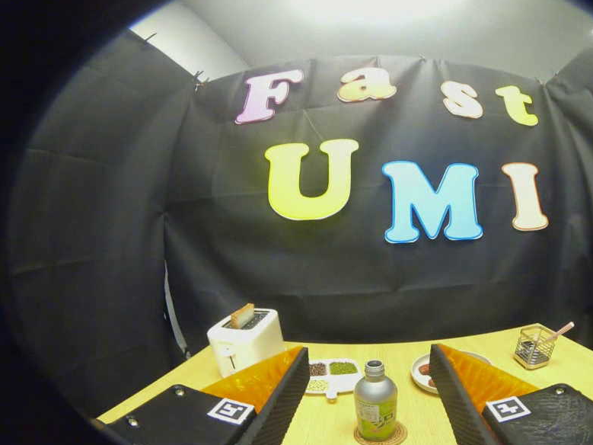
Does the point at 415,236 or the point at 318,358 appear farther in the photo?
the point at 415,236

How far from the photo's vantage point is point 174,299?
0.857m

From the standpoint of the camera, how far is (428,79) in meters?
0.762

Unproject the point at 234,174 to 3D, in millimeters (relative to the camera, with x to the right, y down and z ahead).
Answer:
(-227, -195, 851)

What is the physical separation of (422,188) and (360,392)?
678mm

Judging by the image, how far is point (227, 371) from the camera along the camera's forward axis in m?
0.407

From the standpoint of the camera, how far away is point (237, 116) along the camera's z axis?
2.949ft

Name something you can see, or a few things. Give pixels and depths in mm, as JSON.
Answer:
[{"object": "plate", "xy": [422, 369], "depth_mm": 396}, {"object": "divided tray", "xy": [332, 376], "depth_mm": 454}]

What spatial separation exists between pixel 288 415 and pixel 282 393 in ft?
0.055

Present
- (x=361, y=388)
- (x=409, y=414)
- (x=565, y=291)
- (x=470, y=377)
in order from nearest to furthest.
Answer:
(x=470, y=377) → (x=361, y=388) → (x=409, y=414) → (x=565, y=291)

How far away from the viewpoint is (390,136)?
0.753m

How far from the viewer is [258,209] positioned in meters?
0.806

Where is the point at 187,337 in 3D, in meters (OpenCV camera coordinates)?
(-0.477, 0.484, 0.837)

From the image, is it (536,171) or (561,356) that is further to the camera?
(536,171)

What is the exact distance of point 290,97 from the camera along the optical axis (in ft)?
2.845

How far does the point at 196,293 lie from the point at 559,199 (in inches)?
56.71

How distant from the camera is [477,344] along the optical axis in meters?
0.466

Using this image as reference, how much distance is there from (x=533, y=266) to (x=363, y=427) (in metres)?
0.828
